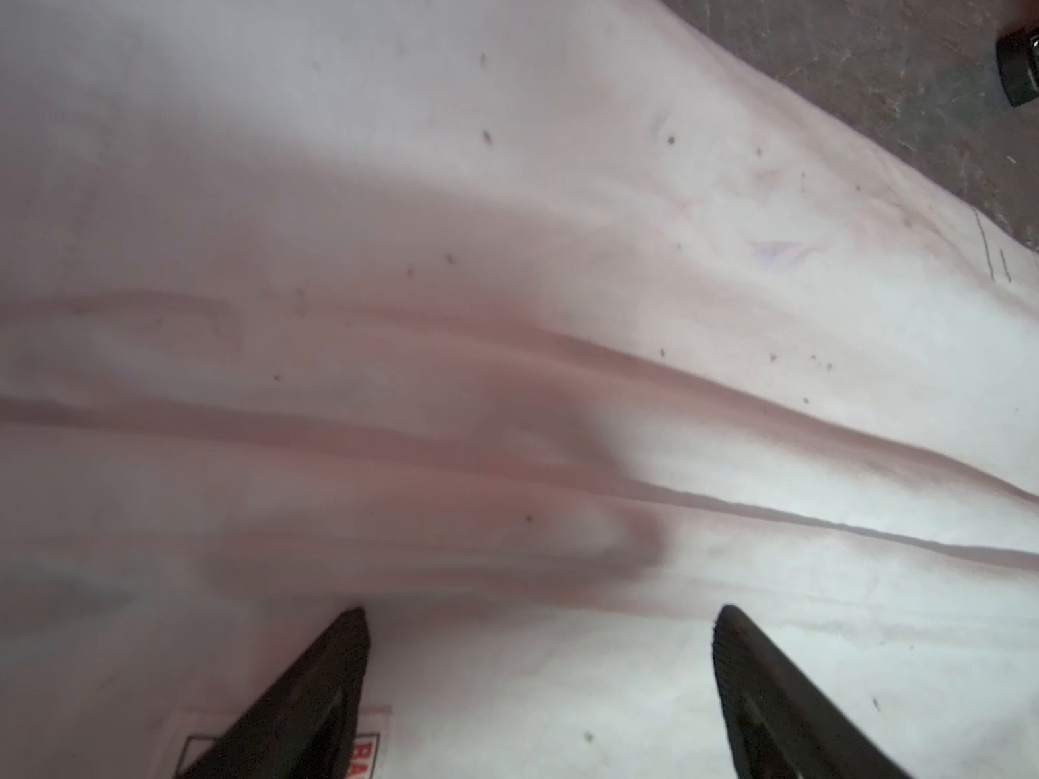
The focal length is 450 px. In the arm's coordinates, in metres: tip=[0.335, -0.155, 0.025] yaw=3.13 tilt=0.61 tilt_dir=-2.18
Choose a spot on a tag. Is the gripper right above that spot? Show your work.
Tag: at (373, 735)
Where the gripper would land: (513, 607)
Gap right in the picture ≈ -0.031 m
Gap up in the picture ≈ -0.020 m
Picture right, in the arm's axes = (cos(yaw), sin(yaw)) = (cos(3.13), sin(3.13)) = (-1.000, 0.012)
Picture up, in the arm's axes = (-sin(yaw), cos(yaw)) = (-0.012, -1.000)
Move = gap right × picture right + gap up × picture up = -0.031 × (-1.000, 0.012) + (-0.020) × (-0.012, -1.000) = (0.031, 0.020) m
Target = tip + move = (0.335, -0.155) + (0.031, 0.020) = (0.366, -0.135) m
Distance to move = √(0.031² + 0.020²) = 0.037 m
Lined up (within 0.02 m)? 0.037 ≥ 0.02, so no
